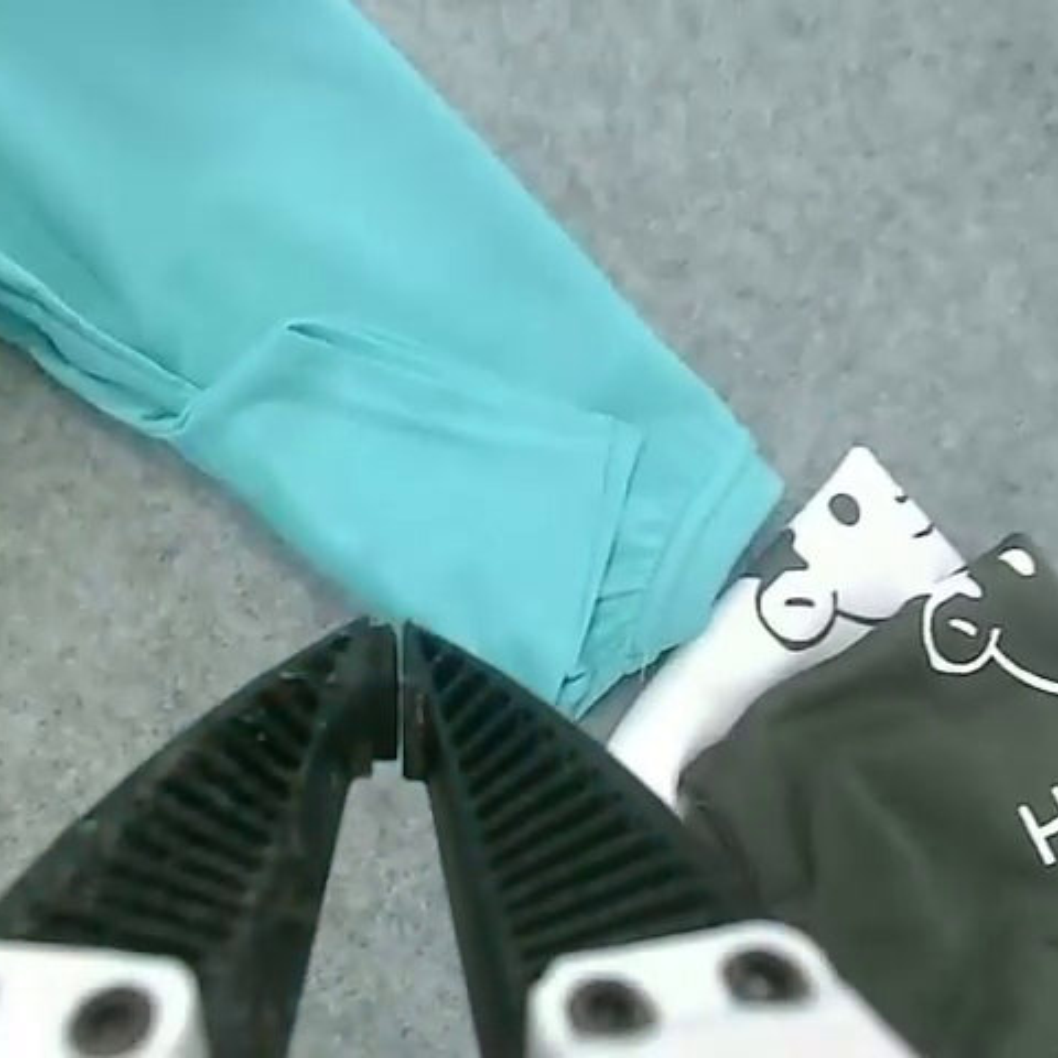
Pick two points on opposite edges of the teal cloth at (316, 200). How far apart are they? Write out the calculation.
True size ~ 13.4 cm
Endpoints: (144, 433), (413, 70)
Size in the image = sqrt((413 - 144)**2 + (433 - 70)**2) = 452 px
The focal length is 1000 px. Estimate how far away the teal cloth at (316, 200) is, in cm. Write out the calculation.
Distance from the camera = focal length * true size / size in the image = 1000 * 13.4 / 452 = 29.6 cm
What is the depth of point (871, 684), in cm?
30.6
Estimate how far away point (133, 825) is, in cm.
9.3
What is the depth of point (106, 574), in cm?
28.7
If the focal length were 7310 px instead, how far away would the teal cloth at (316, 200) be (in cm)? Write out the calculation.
Distance from the camera = focal length * true size / size in the image = 7310 * 13.4 / 452 = 216.7 cm
